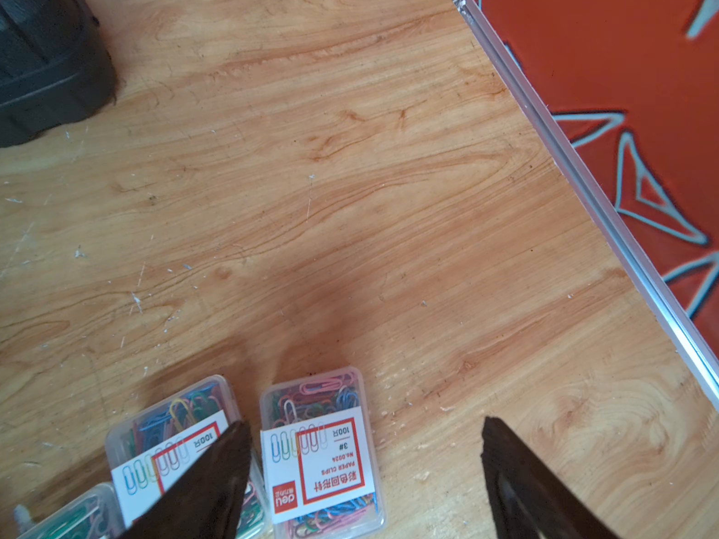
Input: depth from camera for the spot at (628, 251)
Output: 256mm.
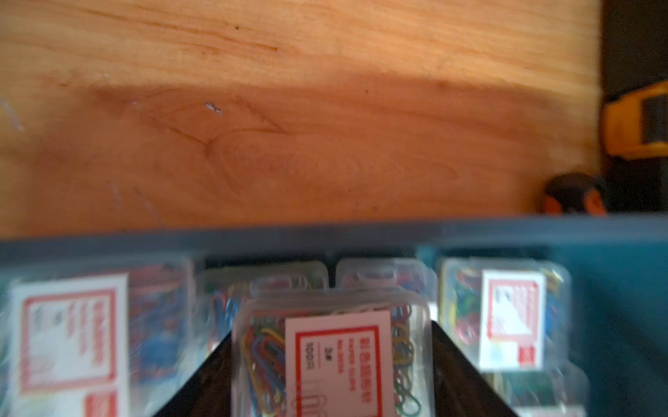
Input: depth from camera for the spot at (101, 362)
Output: 80mm.
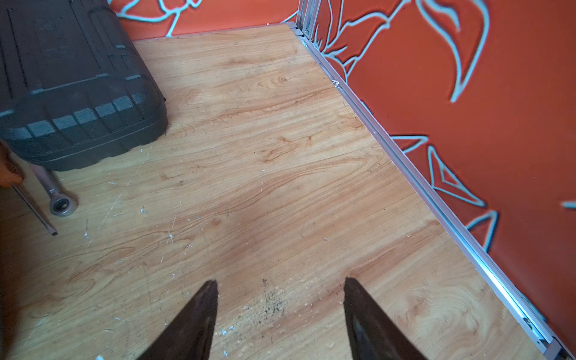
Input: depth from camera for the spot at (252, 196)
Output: 246mm.
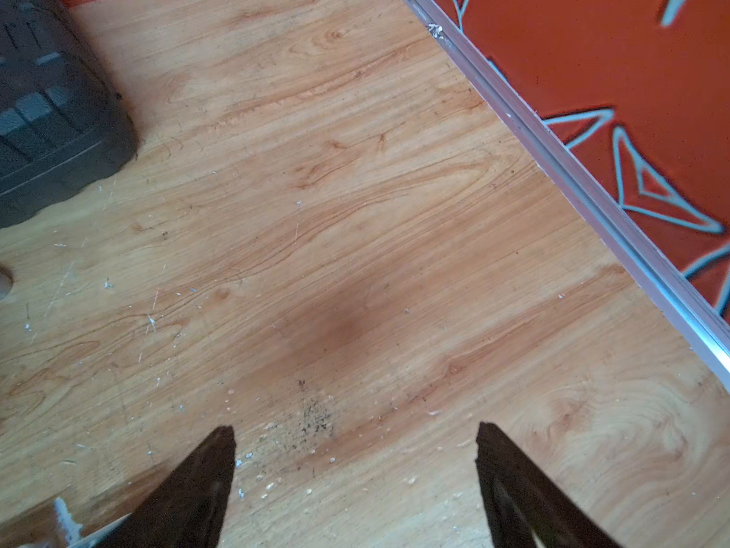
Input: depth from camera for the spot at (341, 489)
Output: 175mm.
